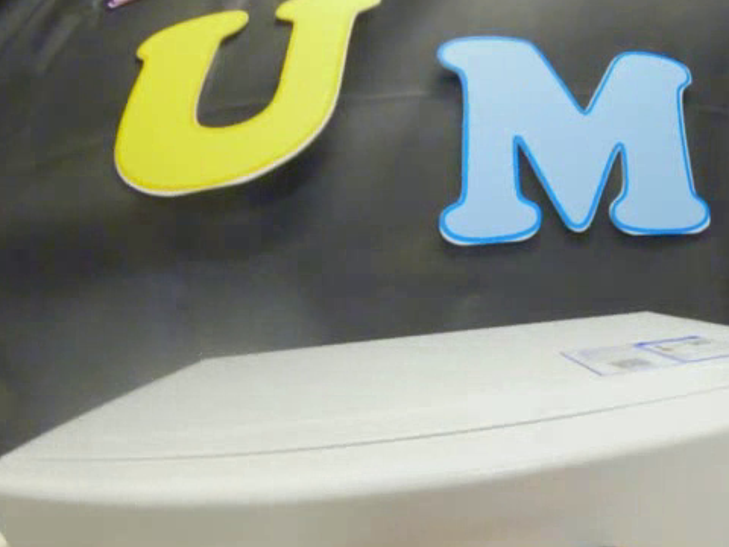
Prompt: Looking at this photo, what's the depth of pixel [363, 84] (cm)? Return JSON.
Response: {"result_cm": 59.3}

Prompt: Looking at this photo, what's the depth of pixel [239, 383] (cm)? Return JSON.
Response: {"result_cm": 29.3}

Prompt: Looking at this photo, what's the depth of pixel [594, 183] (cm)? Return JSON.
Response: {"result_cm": 55.6}

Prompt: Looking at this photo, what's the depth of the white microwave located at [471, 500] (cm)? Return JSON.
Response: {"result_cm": 12.0}

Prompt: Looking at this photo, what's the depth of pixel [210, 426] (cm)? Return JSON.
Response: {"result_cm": 20.0}

